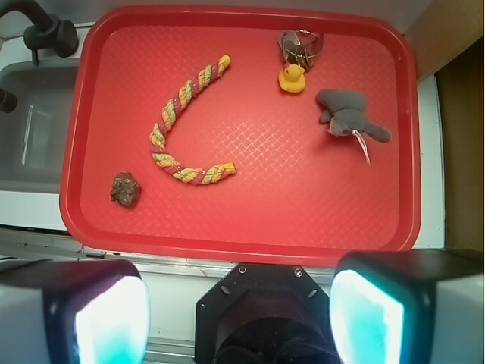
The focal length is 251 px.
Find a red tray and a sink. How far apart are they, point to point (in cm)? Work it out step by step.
Red tray: at (251, 227), depth ≈ 29.3 cm
Sink: at (30, 129), depth ≈ 31.8 cm
Offset across the image ≈ 32.0 cm
Depth offset = 31.8 - 29.3 = 2.5 cm
Straight-line distance = √(offset across the image² + depth offset²) = √(32.0² + 2.5²) = 32.1 cm
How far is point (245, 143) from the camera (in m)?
0.303
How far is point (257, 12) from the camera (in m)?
0.306
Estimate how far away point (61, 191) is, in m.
0.292
